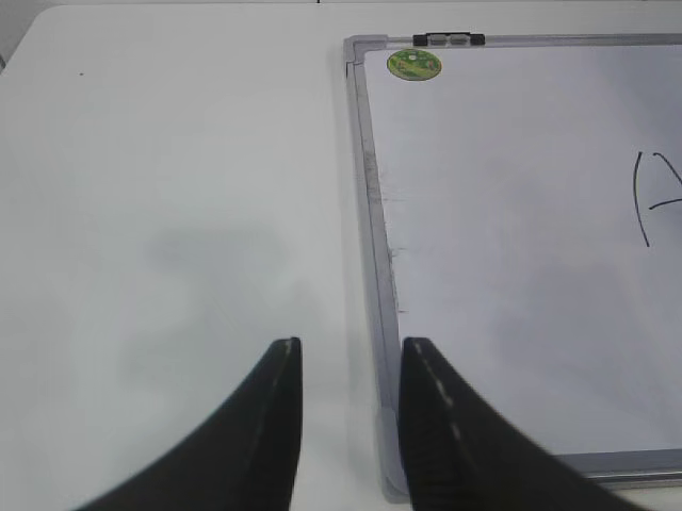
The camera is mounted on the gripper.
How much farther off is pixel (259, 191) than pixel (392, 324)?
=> approximately 8.0 centimeters
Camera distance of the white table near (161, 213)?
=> approximately 41.4 centimeters
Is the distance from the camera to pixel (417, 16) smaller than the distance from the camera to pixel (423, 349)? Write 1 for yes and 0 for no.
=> 0
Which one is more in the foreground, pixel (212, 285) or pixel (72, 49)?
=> pixel (212, 285)
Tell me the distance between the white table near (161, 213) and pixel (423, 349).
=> approximately 34.7 centimeters
